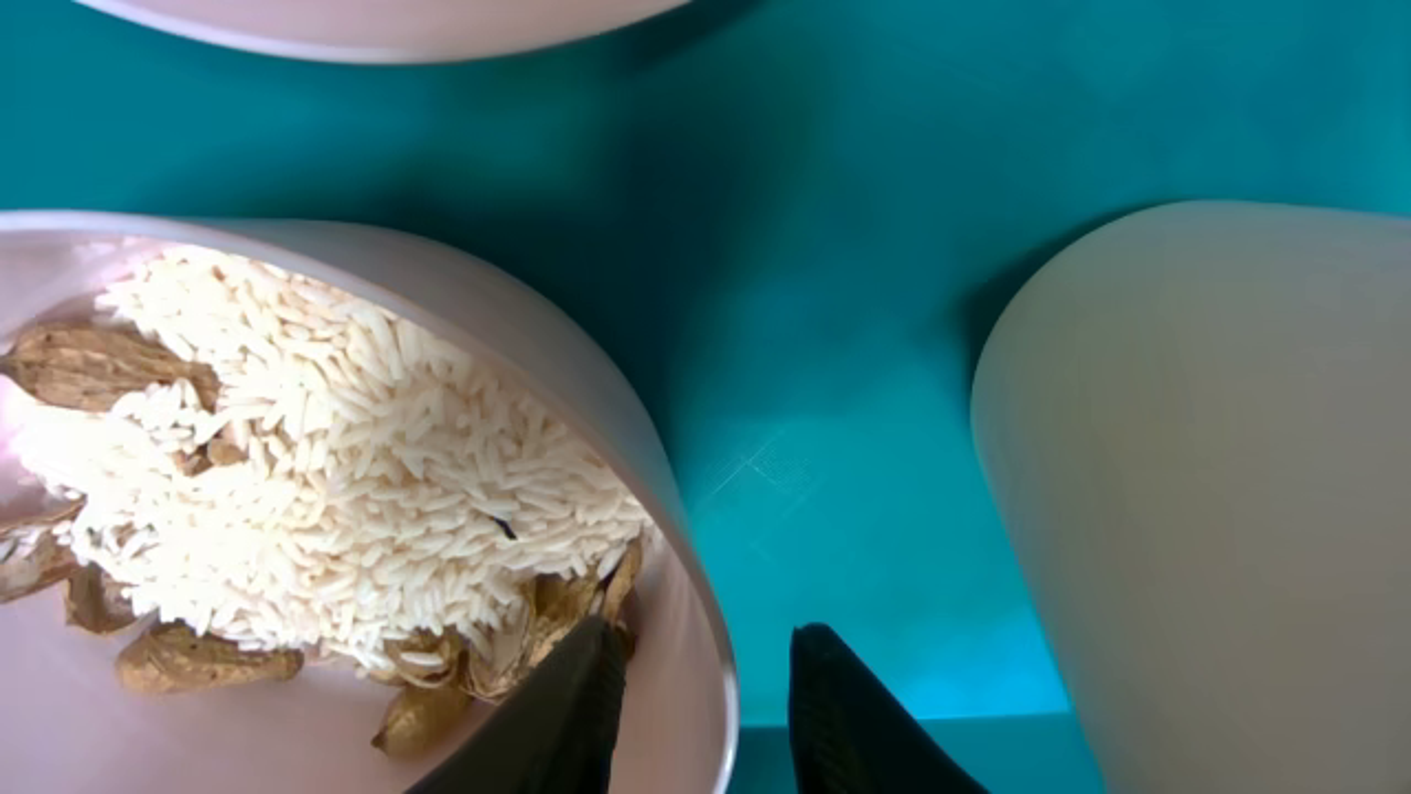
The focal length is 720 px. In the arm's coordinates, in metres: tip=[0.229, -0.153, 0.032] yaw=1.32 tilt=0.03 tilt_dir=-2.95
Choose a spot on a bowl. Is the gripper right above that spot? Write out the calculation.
Bowl: pixel (272, 737)
Where the gripper would land: (705, 497)
Offset right in the picture ≈ -0.079 m
Offset up in the picture ≈ -0.042 m
Picture right, in the arm's axes = (cos(yaw), sin(yaw)) = (cos(1.32), sin(1.32)) = (0.248, 0.969)
Picture up, in the arm's axes = (-sin(yaw), cos(yaw)) = (-0.969, 0.248)
Move = offset right · picture right + offset up · picture up = -0.079 · (0.248, 0.969) + (-0.042) · (-0.969, 0.248) = (0.021, -0.087) m
New position = tip + move = (0.229, -0.153) + (0.021, -0.087) = (0.250, -0.240) m
Length of the move = √(0.021² + (-0.087)²) = 0.089 m
Lined up (within 0.02 m)? 0.089 ≥ 0.02, so no
